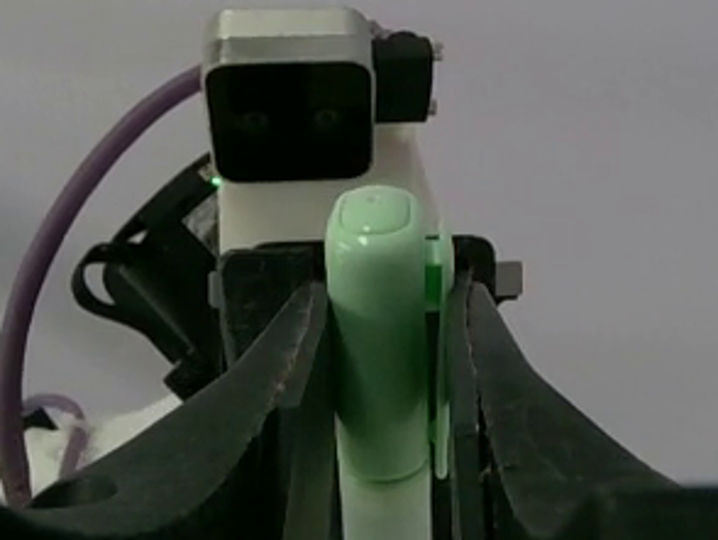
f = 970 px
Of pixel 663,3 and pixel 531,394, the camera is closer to pixel 531,394.
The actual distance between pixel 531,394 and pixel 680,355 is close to 68 cm.
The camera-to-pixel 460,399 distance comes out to 10 cm.
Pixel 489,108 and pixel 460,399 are 63 cm apart.
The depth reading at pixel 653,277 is 72 cm.
